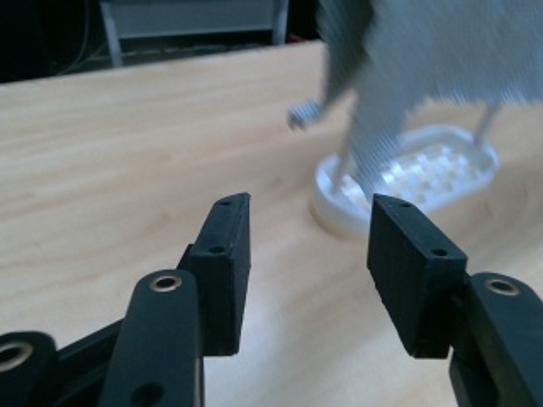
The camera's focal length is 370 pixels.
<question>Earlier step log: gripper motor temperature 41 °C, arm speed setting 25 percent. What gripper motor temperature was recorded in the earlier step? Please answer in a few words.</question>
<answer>41 °C</answer>
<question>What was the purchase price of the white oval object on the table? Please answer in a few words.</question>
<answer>The photo cannot show that.</answer>
<question>What's the as-the-crow-flies distance from point (284, 319) to the oval white rack seen at (414, 180)?</question>
<answer>0.155 m</answer>
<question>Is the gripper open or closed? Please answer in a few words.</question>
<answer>The gripper is open.</answer>
<question>More than 0.5 m between the camera and the oval white rack seen at (414, 180)?</question>
<answer>No</answer>
<question>Is point (236, 70) further back in the scene than point (119, 92)?</question>
<answer>Yes</answer>
<question>what is distance of point (170, 53) to the camera</question>
<answer>1.918 m</answer>
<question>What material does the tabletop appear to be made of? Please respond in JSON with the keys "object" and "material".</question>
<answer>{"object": "tabletop", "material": "wood or wood-effect laminate"}</answer>
